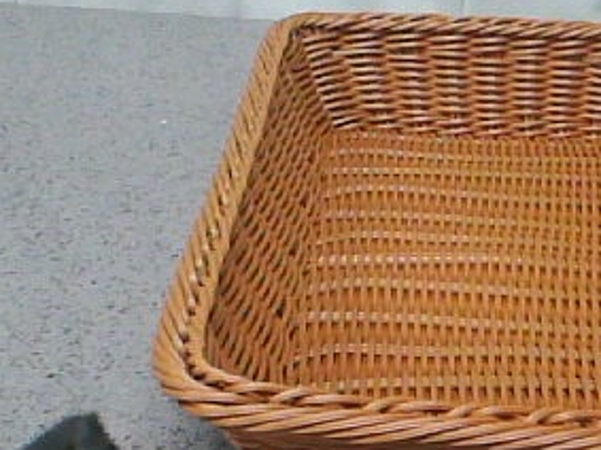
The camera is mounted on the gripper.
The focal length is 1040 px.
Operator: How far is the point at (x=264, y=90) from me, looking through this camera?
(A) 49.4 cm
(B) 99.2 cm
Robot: (A)
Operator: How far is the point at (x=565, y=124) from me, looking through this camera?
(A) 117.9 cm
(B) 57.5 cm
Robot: (B)
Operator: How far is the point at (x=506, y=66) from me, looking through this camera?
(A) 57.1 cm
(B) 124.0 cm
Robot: (A)
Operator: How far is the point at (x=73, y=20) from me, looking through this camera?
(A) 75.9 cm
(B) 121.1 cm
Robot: (A)
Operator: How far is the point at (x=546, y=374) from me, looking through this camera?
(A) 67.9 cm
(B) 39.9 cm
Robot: (B)
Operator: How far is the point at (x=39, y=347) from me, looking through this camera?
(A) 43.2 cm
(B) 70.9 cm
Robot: (A)
